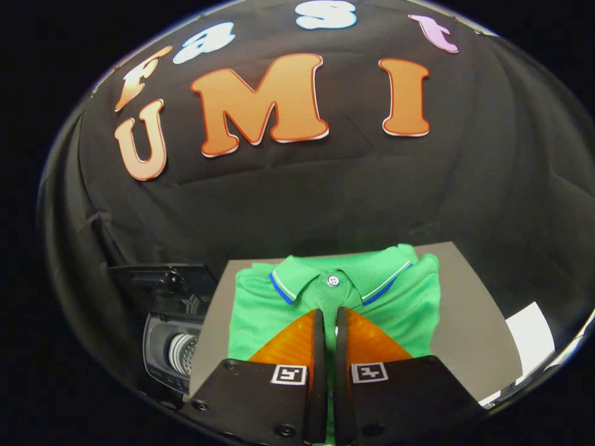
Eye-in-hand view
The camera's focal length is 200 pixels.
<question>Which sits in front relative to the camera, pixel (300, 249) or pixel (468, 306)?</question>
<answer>pixel (468, 306)</answer>
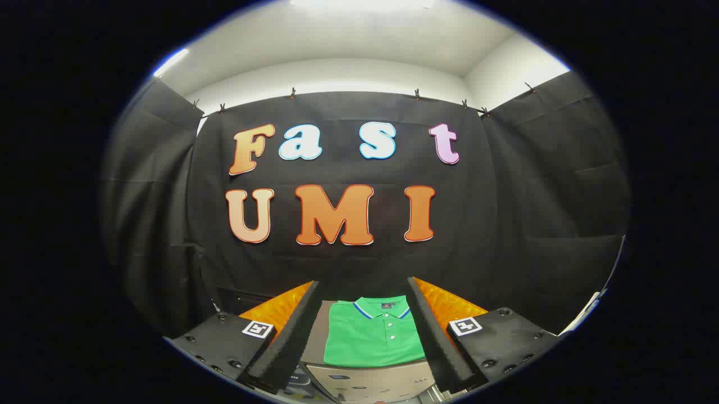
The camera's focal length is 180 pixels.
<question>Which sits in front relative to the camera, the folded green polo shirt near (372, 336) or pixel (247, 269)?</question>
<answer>the folded green polo shirt near (372, 336)</answer>
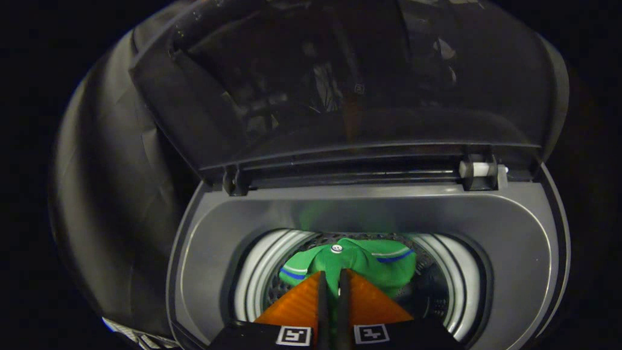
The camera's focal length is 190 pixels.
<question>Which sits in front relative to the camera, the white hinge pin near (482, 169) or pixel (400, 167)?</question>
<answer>the white hinge pin near (482, 169)</answer>
